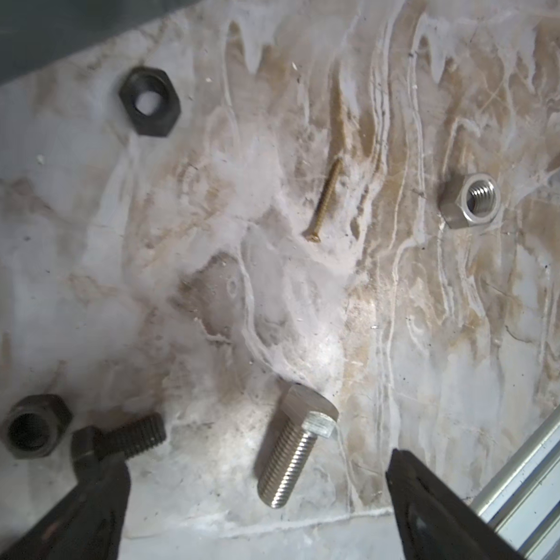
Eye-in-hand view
The vertical direction in the picture that takes the black nut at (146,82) to the silver bolt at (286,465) is down.
To reach the thin brass screw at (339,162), the black nut would have to move horizontally in the image, toward the right.
Horizontally, the gripper falls on this side of the silver bolt in the photo: left
the on-screen vertical direction for getting the silver bolt to the thin brass screw is up
